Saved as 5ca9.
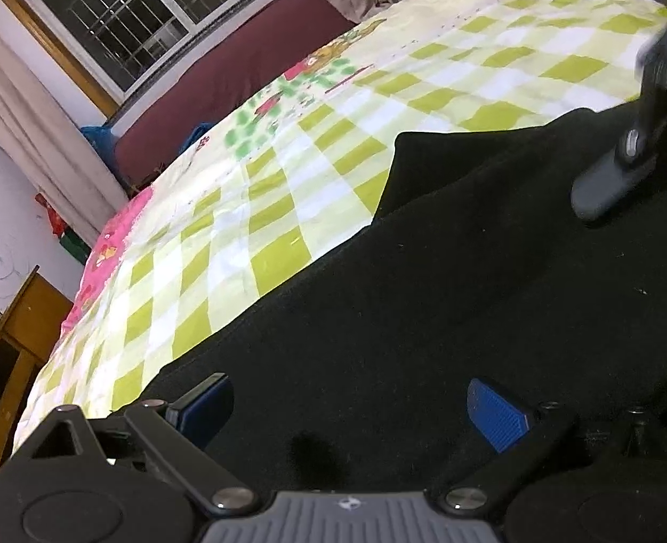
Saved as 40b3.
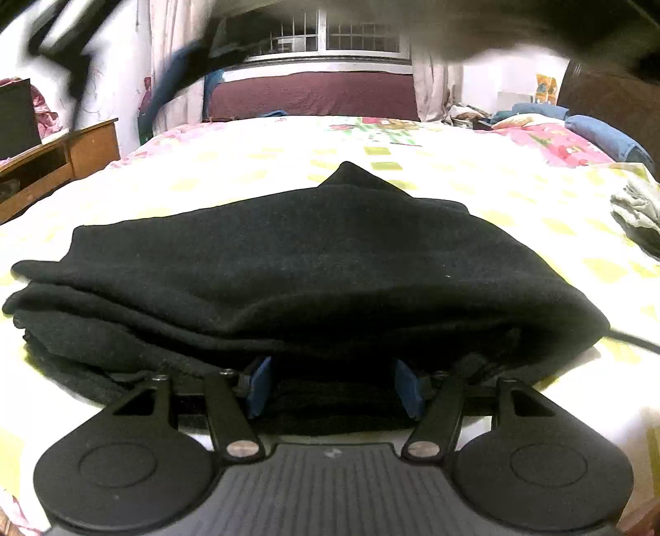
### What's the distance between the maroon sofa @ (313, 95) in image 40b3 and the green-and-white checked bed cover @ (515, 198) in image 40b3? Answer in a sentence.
The distance is about 77.7 inches.

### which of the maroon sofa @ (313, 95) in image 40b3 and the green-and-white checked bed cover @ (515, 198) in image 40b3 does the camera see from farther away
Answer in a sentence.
The more distant is the maroon sofa.

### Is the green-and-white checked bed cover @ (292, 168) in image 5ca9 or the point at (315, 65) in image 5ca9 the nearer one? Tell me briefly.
The green-and-white checked bed cover @ (292, 168) in image 5ca9, I think.

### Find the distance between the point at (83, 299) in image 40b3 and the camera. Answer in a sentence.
That's 5.5 inches.

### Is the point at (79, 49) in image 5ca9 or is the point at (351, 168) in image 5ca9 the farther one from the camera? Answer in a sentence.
The point at (79, 49) in image 5ca9 is further.

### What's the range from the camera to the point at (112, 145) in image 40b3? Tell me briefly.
45.0 inches, roughly.

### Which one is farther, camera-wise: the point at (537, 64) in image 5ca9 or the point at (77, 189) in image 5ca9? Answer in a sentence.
The point at (77, 189) in image 5ca9 is further away.

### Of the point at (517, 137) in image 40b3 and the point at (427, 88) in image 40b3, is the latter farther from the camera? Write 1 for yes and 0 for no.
1

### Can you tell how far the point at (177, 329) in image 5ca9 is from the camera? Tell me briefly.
Depth: 14.9 inches.

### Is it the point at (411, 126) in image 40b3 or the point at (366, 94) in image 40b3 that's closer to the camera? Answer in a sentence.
The point at (411, 126) in image 40b3 is nearer the lens.

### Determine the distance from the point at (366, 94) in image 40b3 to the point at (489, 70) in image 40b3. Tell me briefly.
About 41.9 inches apart.

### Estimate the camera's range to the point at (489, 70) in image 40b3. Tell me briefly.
Around 69.3 inches.

